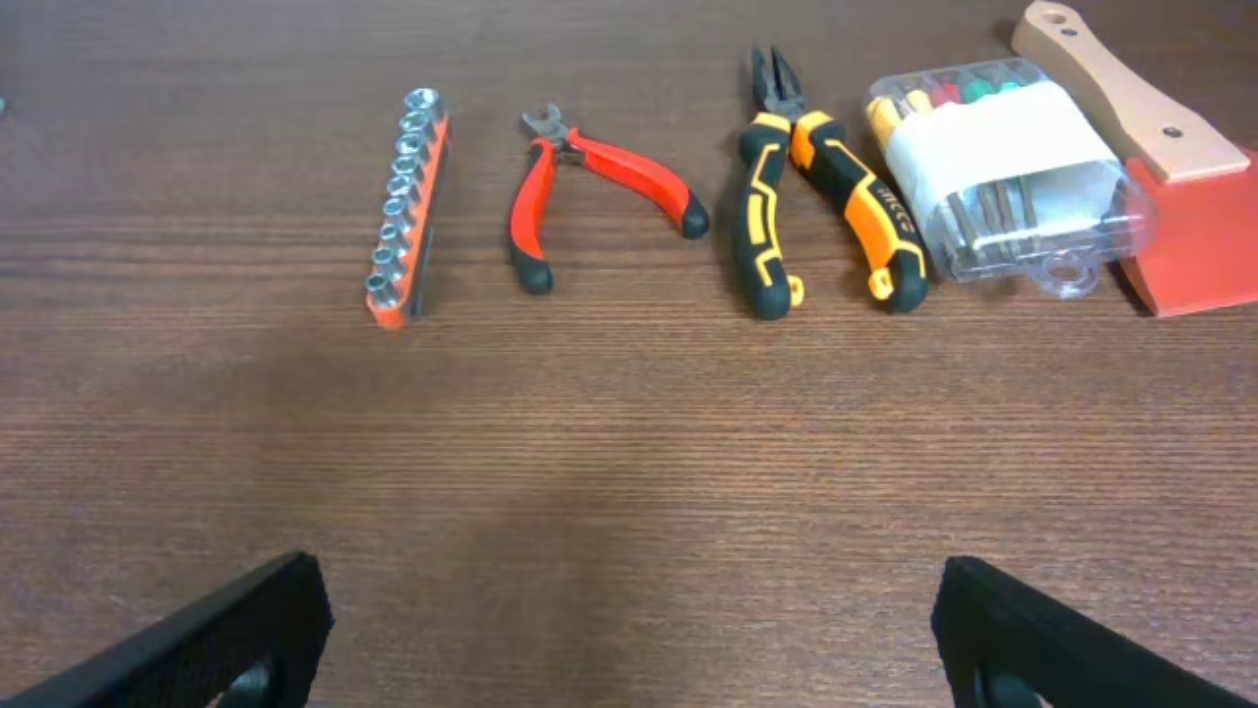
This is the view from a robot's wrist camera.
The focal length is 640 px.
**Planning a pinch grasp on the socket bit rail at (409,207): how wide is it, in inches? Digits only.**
0.7

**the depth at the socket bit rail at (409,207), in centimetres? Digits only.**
26.3

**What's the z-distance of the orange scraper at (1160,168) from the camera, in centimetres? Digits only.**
24.7

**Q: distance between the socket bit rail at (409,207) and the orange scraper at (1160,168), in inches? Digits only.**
11.8

